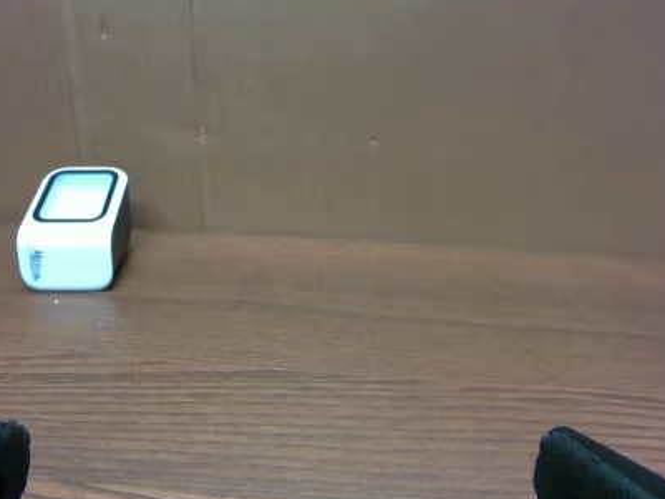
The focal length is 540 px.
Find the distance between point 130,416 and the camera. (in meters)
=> Around 0.348 meters
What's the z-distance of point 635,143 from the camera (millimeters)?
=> Around 566 millimeters
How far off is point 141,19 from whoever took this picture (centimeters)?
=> Around 54.7 centimeters
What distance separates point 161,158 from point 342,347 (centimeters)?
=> Around 32.5 centimeters
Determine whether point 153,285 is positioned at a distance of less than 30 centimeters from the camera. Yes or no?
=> No
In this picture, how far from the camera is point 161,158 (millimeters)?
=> Around 606 millimeters
